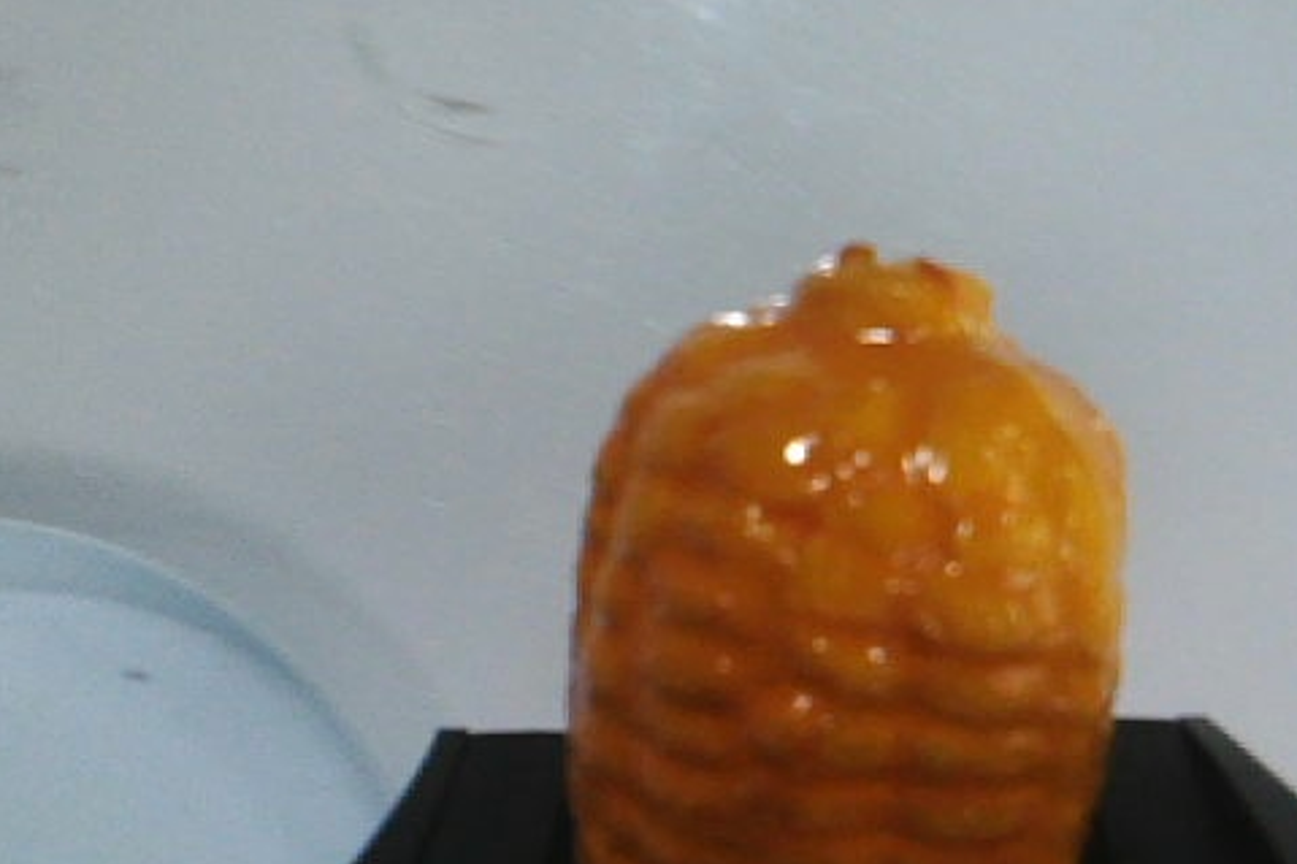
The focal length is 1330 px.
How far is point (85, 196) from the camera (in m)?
0.259
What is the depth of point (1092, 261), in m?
0.256
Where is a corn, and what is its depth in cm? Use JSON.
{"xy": [846, 637], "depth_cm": 8.6}
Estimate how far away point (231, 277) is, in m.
0.257
